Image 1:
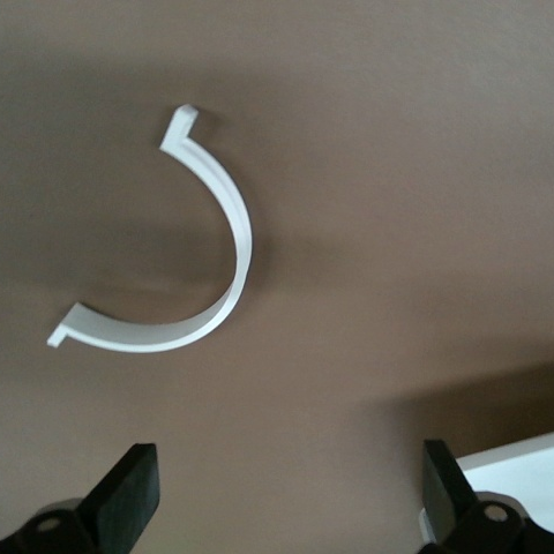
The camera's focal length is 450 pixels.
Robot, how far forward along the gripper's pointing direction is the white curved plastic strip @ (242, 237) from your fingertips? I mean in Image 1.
Close to 13.4 cm.

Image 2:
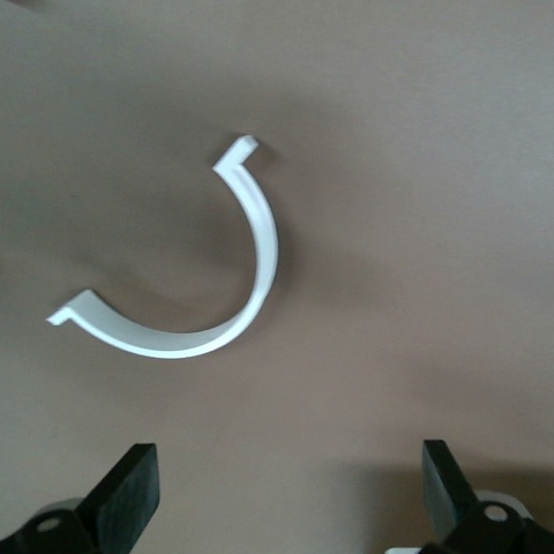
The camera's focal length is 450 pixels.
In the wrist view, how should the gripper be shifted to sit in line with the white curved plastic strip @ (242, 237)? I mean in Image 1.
Just 4.1 cm left and 8.0 cm up.

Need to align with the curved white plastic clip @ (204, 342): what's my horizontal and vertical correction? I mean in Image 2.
Jog 7.3 cm left and 0.5 cm up.

